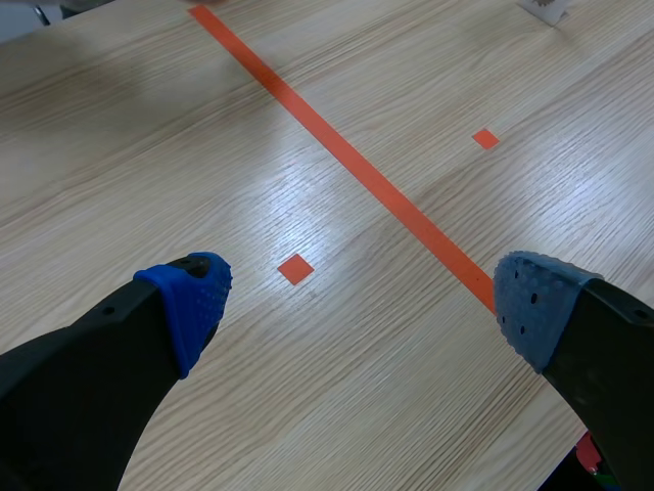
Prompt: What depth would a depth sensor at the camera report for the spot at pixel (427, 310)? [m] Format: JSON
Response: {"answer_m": 0.290}

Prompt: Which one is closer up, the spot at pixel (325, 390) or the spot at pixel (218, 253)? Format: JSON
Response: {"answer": "spot at pixel (325, 390)"}

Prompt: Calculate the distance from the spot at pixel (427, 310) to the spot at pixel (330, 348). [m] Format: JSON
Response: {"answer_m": 0.075}

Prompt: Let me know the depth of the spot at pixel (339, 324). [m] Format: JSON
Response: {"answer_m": 0.283}

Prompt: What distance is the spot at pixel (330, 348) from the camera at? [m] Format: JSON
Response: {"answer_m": 0.276}

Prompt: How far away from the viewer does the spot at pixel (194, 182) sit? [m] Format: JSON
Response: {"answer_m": 0.332}

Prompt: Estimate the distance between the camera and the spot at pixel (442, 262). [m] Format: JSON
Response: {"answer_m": 0.307}

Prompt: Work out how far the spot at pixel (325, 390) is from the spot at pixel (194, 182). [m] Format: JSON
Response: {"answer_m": 0.197}

